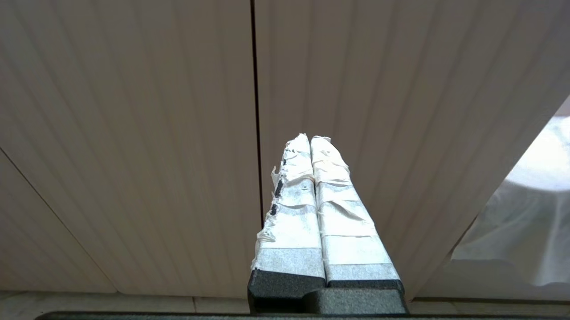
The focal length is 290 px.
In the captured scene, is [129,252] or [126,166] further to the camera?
[129,252]

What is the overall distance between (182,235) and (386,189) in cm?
40.5

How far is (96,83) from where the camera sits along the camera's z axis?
0.362 metres

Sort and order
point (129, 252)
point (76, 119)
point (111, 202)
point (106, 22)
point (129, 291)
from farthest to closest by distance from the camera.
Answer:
point (129, 291) > point (129, 252) > point (111, 202) > point (76, 119) > point (106, 22)

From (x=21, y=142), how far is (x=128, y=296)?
56.3cm

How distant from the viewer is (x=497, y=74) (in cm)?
35.0

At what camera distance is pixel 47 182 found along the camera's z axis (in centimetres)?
48.8

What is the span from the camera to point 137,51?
13.17 inches

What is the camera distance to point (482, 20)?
1.014 feet

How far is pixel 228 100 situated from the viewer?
1.232 feet

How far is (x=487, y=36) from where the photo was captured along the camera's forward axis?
1.052 feet

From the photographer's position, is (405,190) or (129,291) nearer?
(405,190)

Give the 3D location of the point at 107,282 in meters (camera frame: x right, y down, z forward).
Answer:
(-0.453, 0.304, 0.735)

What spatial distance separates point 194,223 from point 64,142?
0.813 ft

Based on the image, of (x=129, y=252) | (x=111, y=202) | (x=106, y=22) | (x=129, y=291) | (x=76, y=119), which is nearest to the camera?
(x=106, y=22)

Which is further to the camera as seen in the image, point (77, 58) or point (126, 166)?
point (126, 166)

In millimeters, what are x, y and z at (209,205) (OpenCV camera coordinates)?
(-135, 76, 520)

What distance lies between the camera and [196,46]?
0.329m

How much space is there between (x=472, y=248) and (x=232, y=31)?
2.159 feet

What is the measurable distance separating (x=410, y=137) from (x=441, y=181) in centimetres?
12.1

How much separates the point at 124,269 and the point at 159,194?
31.5 centimetres

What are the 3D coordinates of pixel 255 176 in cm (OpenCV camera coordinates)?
(-4.8, 2.2, 46.8)

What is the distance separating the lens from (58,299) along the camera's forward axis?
819 mm
